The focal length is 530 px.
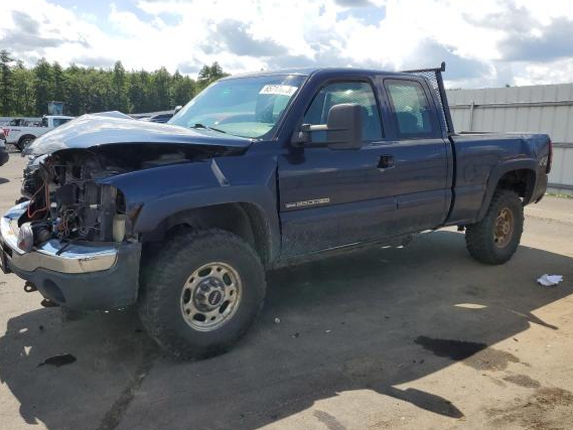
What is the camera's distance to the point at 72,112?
60.0m

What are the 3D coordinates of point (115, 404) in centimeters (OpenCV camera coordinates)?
(-100, 110, 307)

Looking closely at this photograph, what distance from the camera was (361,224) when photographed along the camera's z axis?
14.5 feet

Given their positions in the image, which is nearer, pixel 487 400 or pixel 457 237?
pixel 487 400

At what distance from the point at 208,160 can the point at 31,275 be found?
4.45 feet

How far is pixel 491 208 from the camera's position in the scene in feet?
19.1

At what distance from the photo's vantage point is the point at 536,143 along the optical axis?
613cm

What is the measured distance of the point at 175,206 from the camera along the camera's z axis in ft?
10.8

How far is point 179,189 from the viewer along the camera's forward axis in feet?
10.8

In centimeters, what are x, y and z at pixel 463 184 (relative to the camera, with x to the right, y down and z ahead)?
(175, -30, 532)

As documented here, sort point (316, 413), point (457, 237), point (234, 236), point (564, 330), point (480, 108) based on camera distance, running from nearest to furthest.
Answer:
1. point (316, 413)
2. point (234, 236)
3. point (564, 330)
4. point (457, 237)
5. point (480, 108)

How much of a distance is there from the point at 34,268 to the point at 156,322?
85 cm

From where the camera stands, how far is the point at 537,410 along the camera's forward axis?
123 inches

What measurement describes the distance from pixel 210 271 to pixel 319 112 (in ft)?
5.04

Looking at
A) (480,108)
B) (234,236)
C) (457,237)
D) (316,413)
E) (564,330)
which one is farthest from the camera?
(480,108)

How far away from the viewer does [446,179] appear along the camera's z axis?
16.8ft

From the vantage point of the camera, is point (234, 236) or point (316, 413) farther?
point (234, 236)

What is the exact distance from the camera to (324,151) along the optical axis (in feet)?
13.5

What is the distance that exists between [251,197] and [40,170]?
67.7 inches

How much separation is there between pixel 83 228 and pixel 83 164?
44 centimetres

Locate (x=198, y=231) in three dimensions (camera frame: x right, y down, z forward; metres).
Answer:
(-0.59, 0.11, 3.57)

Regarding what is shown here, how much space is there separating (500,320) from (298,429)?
7.80ft

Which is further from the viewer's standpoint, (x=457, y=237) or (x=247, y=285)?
(x=457, y=237)
